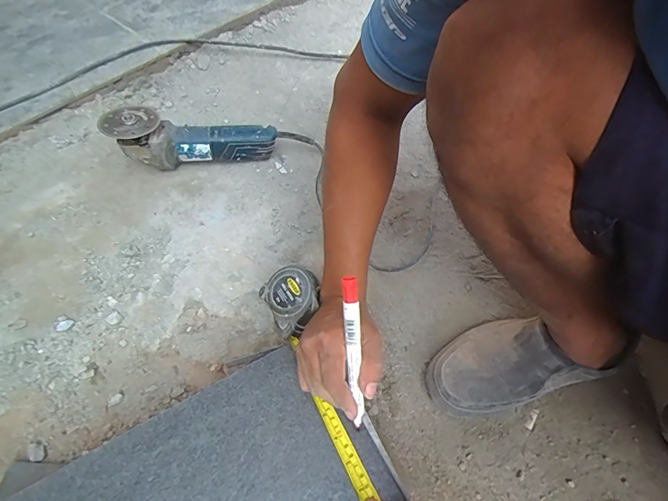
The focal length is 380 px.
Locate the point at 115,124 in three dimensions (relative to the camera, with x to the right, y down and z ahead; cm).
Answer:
(-36.6, -21.2, 64.2)

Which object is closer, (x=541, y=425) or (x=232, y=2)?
(x=541, y=425)

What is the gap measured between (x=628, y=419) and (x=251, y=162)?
69.3cm

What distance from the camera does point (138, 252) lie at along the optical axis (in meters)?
0.623

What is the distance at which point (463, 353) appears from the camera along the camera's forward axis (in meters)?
0.487

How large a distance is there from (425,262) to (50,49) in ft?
3.689

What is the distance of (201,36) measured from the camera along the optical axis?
88.1 centimetres

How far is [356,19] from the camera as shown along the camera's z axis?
94.2 centimetres

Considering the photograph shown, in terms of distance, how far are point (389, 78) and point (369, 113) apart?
0.056 metres

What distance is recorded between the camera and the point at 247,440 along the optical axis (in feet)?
1.328

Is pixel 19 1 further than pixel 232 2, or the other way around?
pixel 19 1

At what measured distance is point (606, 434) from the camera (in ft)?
1.530

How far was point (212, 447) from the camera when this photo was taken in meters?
0.404

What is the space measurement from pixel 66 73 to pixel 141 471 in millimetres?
908

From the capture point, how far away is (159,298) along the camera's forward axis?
1.881ft

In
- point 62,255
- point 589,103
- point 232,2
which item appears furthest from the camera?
point 232,2

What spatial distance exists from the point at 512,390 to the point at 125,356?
51.1 cm

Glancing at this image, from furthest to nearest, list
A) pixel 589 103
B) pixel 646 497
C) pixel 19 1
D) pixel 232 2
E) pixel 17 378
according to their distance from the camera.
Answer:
1. pixel 19 1
2. pixel 232 2
3. pixel 17 378
4. pixel 646 497
5. pixel 589 103

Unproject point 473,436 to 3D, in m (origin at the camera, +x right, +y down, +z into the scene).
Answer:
(0.172, 0.228, 0.472)

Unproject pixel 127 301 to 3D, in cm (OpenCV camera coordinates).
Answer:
(-30.9, 7.6, 57.4)

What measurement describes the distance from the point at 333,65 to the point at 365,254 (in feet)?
1.963

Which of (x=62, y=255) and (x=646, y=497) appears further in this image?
(x=62, y=255)

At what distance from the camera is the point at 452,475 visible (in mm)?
449
